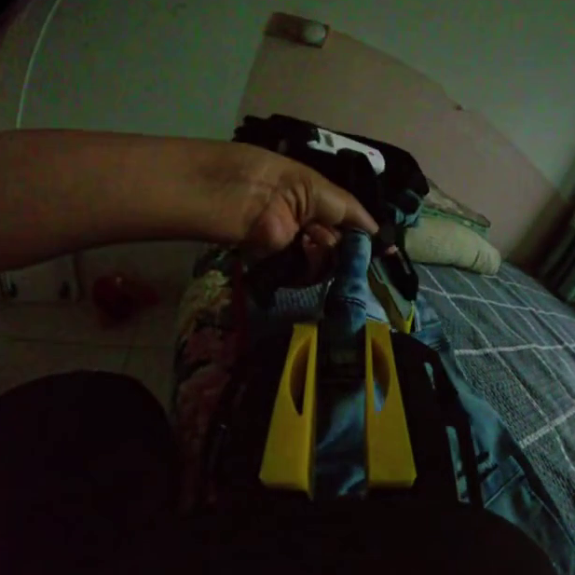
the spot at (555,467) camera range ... 24.9 cm
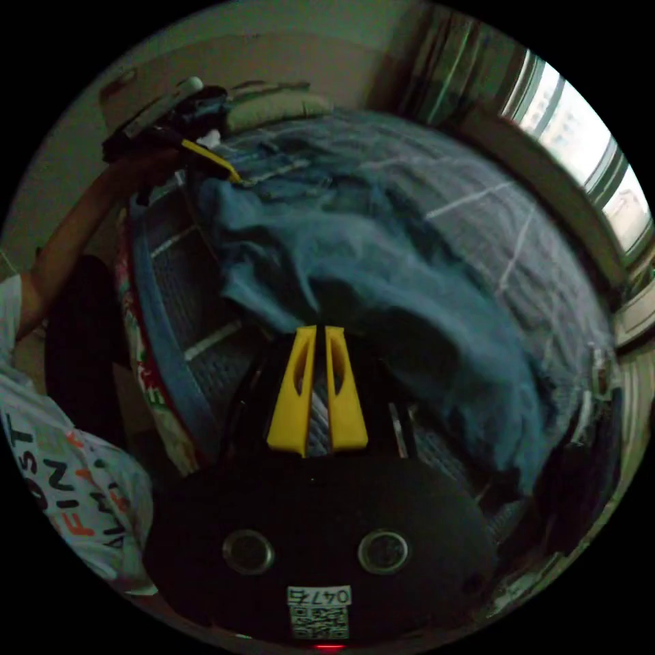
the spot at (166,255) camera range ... 26.8 cm
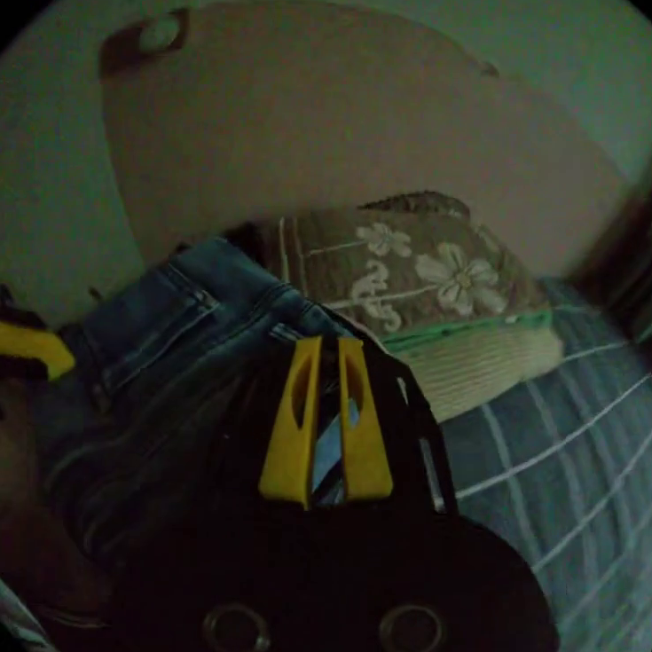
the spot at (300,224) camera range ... 55.9 cm
